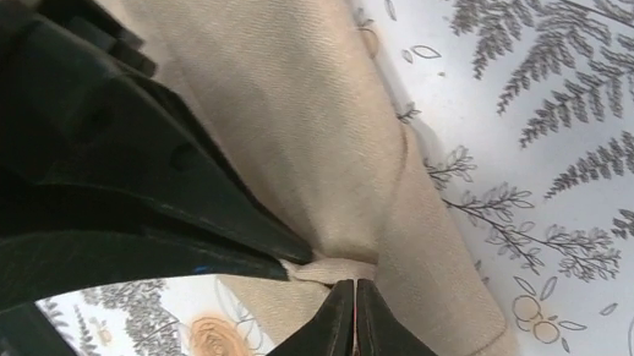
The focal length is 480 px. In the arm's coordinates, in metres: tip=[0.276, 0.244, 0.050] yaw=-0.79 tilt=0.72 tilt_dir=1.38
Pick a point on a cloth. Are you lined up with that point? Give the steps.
Cloth: pixel (240, 15)
Where the gripper would land, going straight down: (380, 270)
Gap right in the image ~ -0.058 m
Gap up in the image ~ 0.085 m
Image right, in the arm's axes = (cos(yaw), sin(yaw)) = (cos(-0.79), sin(-0.79)) = (0.704, -0.710)
Image up, in the arm's axes = (-sin(yaw), cos(yaw)) = (0.710, 0.704)
Move = gap right * image right + gap up * image up = -0.058 * (0.704, -0.710) + 0.085 * (0.710, 0.704) = (0.020, 0.101) m
Goal = tip + move = (0.276, 0.244) + (0.020, 0.101) = (0.296, 0.345) m
Length of the move = sqrt(0.020**2 + 0.101**2) = 0.103 m
Lined up (within 0.02 m)? 0.103 >= 0.02, so no
